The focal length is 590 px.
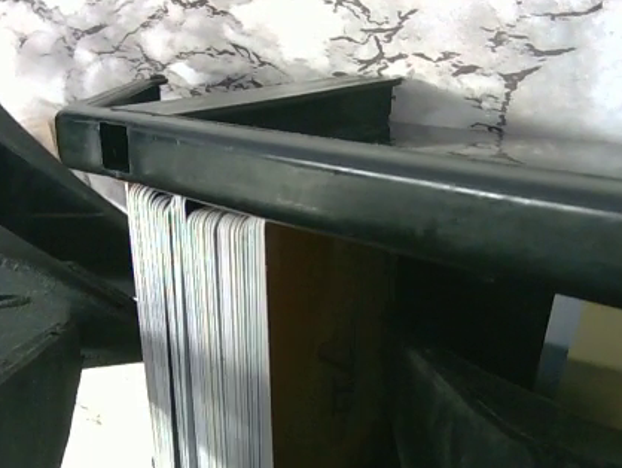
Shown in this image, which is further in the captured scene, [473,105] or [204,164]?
[473,105]

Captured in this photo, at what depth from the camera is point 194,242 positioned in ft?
0.339

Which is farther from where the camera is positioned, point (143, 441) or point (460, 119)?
point (143, 441)

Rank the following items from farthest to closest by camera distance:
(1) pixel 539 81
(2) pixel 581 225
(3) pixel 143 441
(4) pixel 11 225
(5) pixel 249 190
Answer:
(3) pixel 143 441 → (4) pixel 11 225 → (1) pixel 539 81 → (5) pixel 249 190 → (2) pixel 581 225

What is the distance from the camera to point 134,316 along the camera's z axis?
0.145m

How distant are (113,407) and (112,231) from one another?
0.134 metres

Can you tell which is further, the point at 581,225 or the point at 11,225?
the point at 11,225

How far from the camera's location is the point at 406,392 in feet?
0.404

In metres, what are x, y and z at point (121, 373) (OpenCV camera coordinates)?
(-0.087, 0.064, 0.258)

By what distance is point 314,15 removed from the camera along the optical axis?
0.150m

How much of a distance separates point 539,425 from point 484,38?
8.2 cm

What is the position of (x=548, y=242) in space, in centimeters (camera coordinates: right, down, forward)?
(2.1, 0.1, 5.4)

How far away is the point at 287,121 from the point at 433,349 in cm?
5.4

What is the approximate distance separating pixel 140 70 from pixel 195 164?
13.1 centimetres

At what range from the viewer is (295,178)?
68 mm

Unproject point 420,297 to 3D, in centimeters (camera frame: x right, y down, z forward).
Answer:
(2.5, 1.5, 14.0)

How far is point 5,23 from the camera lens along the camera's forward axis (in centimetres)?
23.7

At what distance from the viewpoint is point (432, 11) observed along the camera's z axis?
13.3cm

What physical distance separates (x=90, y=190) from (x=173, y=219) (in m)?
0.079

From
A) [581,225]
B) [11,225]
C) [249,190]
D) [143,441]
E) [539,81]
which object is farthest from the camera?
[143,441]

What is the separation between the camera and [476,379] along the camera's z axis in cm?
10.2

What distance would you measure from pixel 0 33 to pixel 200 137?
0.708 feet

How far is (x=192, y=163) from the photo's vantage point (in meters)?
0.080
